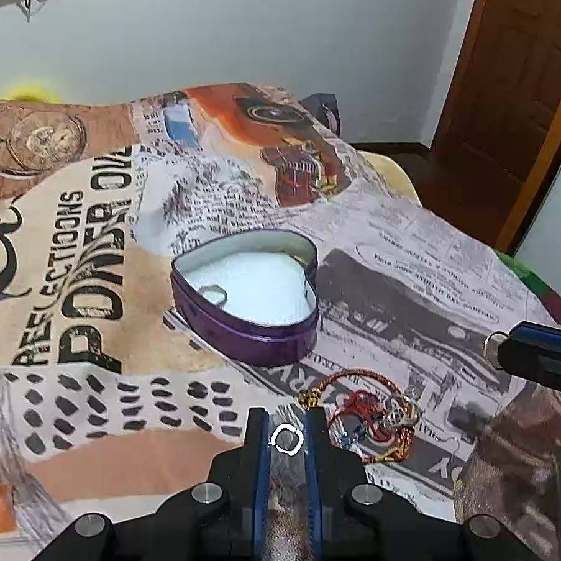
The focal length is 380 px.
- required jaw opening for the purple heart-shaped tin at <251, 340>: 91 mm
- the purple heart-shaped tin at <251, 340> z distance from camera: 216 mm
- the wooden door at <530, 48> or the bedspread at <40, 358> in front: the bedspread
